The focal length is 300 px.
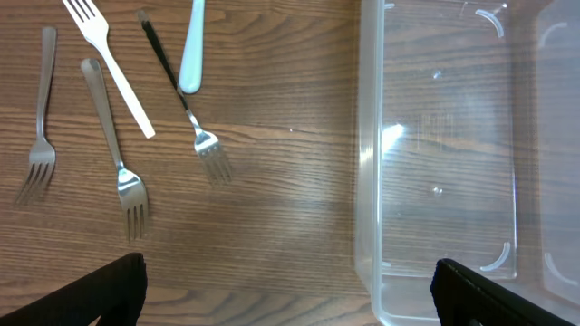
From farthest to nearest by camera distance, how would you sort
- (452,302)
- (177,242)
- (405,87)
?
(405,87) > (177,242) > (452,302)

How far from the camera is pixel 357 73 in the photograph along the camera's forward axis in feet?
1.002

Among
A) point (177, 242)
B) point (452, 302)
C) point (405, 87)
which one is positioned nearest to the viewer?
point (452, 302)

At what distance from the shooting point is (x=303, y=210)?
28.8 cm

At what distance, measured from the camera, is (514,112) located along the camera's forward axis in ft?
1.003

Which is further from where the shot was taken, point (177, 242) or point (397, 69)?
point (397, 69)

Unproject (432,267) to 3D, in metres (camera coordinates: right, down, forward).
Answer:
(0.138, 0.101, 0.286)

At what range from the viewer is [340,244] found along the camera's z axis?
11.24 inches

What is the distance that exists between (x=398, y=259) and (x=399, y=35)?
231 mm

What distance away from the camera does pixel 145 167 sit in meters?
0.287

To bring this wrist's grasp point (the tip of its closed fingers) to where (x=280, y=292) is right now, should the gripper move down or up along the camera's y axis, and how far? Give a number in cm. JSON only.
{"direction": "down", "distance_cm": 8.8}

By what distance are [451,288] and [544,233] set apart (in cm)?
29.7

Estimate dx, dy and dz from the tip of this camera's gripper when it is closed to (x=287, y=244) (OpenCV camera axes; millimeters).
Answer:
(-2, 43, 189)

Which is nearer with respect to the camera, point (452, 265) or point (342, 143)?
point (452, 265)

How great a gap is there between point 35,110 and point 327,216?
308mm

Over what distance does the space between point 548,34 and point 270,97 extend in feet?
1.014

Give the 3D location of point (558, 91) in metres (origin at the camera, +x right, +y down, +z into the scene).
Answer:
(0.284, -0.077, 0.310)

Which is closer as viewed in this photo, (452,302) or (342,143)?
(452,302)

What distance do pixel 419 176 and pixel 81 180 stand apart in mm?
333

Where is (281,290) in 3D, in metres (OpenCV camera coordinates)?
(-0.009, 0.120, 0.279)

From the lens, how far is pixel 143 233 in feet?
0.919

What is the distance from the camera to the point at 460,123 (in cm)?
30.2

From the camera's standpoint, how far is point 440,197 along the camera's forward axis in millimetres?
294

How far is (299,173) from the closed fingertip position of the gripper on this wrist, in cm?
19.8

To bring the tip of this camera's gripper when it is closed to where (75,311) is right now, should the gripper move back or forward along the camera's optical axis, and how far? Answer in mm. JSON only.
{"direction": "back", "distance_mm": 30}

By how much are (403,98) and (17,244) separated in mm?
402

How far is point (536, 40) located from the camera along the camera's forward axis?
315 mm
